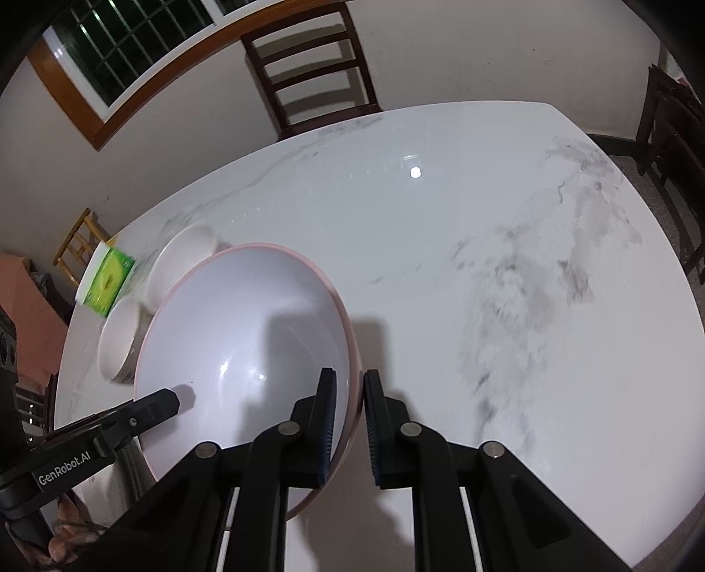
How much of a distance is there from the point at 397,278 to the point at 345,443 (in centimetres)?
16.3

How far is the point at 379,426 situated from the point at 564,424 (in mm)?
171

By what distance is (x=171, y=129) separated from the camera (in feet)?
2.461

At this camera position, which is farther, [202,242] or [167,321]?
[202,242]

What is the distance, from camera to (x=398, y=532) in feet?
0.466

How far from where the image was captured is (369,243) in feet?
0.858

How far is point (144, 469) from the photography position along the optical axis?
0.702 feet

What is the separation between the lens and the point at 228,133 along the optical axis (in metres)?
0.851

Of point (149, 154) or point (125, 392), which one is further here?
point (149, 154)

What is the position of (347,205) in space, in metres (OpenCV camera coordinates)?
(0.000, -0.113, 0.295)

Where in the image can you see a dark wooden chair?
(313, 62)

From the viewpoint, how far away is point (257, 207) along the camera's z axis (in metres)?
0.346

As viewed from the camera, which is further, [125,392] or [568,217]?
[125,392]

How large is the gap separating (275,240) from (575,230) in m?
0.337

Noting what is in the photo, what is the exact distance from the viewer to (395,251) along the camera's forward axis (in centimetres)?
24.8

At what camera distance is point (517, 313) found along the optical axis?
0.189 metres

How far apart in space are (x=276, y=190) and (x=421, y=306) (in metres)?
0.267

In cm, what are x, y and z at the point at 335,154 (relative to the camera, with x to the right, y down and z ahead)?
(-1.8, -22.1, 35.5)
